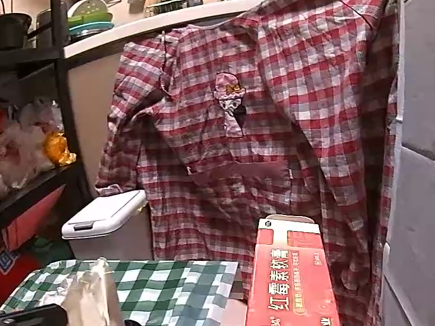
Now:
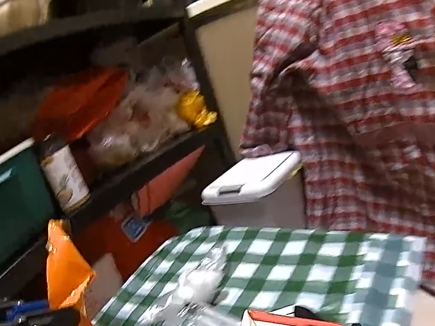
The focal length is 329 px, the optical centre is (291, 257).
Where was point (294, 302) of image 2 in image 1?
[128, 318]
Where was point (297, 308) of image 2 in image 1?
[130, 323]
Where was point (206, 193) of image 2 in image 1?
[64, 229]
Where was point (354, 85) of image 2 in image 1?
[193, 129]
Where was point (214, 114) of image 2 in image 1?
[74, 155]
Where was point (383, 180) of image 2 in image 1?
[219, 213]
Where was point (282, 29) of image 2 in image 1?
[138, 77]
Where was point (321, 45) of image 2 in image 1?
[169, 92]
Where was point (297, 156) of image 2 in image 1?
[143, 194]
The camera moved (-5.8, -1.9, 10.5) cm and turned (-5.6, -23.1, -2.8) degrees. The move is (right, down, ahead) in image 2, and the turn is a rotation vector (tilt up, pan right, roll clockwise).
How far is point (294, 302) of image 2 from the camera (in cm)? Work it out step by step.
In image 1: (128, 318)
Lens distortion: too large to triangulate
Depth ≈ 41.2 cm
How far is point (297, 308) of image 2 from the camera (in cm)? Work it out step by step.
In image 1: (130, 323)
Lens distortion: too large to triangulate
Depth ≈ 36.4 cm
